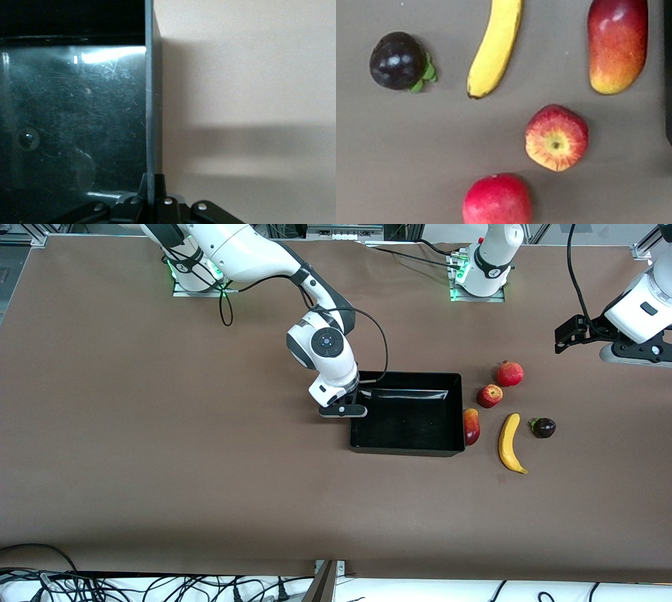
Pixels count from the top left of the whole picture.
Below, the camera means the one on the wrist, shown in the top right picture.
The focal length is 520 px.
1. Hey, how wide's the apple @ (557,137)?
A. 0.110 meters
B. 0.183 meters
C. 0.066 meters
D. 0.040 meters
C
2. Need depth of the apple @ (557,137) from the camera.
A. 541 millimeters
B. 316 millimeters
A
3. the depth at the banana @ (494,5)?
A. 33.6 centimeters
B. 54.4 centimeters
B
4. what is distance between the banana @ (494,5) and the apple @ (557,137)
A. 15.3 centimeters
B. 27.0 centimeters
A
